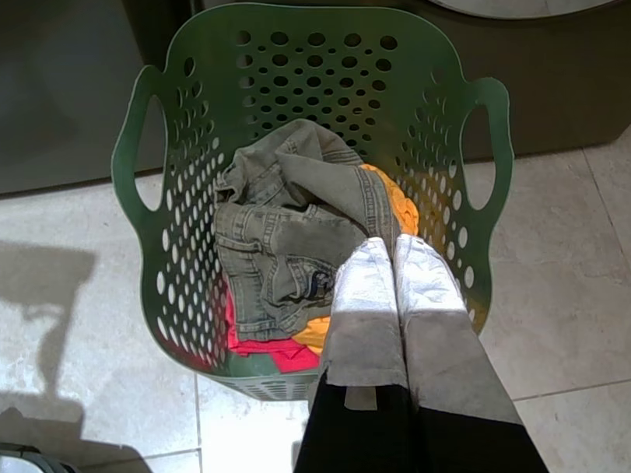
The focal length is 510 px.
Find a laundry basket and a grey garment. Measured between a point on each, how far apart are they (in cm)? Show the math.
Laundry basket: pixel (352, 69), depth ≈ 57.7 cm
Grey garment: pixel (304, 205), depth ≈ 61.4 cm
Gap across the image ≈ 16.1 cm
Depth gap = 61.4 - 57.7 = 3.7 cm
Distance = √(gap across the image² + depth gap²) = √(16.1² + 3.7²) = 16.5 cm
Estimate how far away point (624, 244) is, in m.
0.802
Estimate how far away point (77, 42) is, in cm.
52.5
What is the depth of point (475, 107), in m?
0.467
